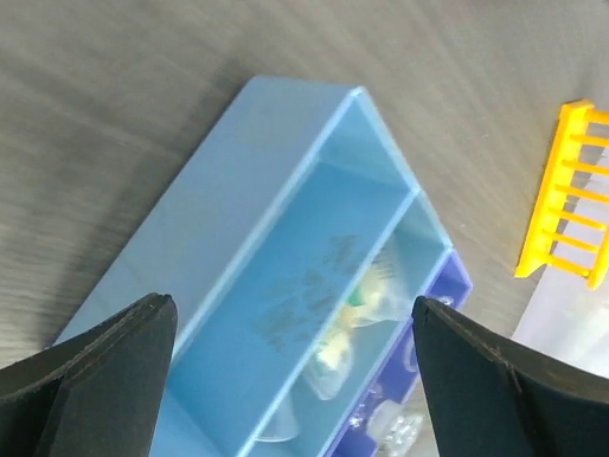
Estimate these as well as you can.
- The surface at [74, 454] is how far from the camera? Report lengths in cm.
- 8.0 cm
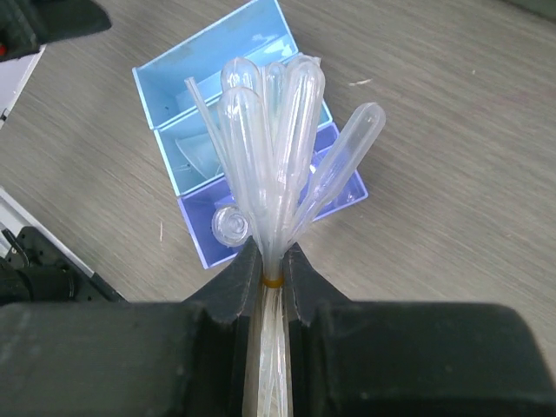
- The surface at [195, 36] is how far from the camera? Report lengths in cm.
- 34.5 cm
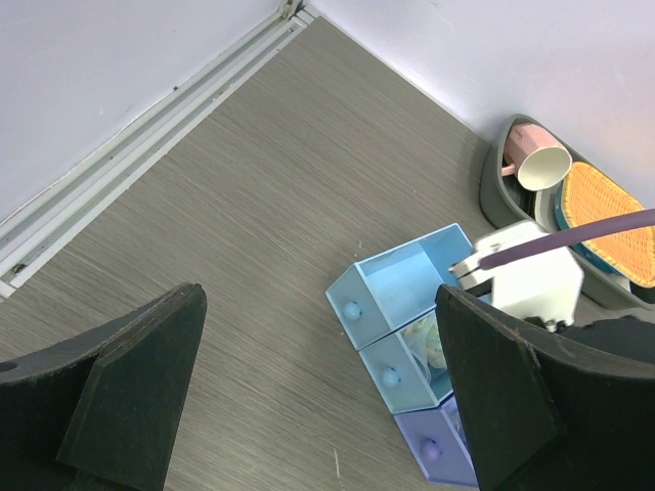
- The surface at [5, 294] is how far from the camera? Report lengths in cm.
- 32.2 cm
